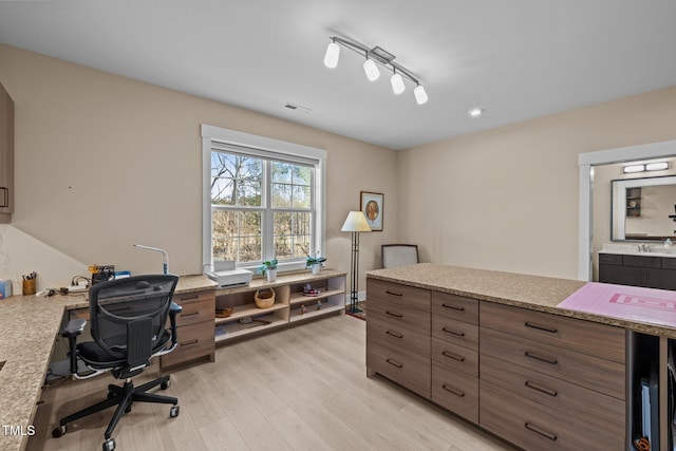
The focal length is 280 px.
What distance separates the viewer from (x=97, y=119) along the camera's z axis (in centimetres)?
248

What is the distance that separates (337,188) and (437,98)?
6.01 ft

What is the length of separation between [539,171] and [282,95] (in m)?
3.23

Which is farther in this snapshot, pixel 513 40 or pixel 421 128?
pixel 421 128

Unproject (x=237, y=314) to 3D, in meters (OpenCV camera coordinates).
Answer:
(-1.08, 0.95, 3.03)

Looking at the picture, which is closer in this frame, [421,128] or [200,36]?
[200,36]

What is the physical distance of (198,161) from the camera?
3.02 m

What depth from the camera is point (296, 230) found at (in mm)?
3979

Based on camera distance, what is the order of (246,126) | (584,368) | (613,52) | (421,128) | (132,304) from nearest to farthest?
(584,368)
(132,304)
(613,52)
(246,126)
(421,128)

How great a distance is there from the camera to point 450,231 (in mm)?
4438

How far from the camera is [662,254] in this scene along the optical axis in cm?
362

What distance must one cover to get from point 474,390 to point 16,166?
3.61 metres

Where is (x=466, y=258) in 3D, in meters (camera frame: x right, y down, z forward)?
(1.93, 0.49, 4.27)

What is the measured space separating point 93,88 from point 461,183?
14.5 feet

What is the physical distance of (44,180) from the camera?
7.43 feet

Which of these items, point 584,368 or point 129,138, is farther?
point 129,138

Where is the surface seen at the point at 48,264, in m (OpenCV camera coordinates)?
(-2.33, 0.31, 2.28)

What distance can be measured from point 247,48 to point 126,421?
8.95 feet

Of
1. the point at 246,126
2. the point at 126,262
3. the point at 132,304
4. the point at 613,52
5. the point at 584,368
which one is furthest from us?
the point at 246,126

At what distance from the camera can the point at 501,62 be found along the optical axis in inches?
92.3

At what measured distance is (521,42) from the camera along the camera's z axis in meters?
2.07

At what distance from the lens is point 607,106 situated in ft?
10.0

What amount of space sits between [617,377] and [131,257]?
3477mm
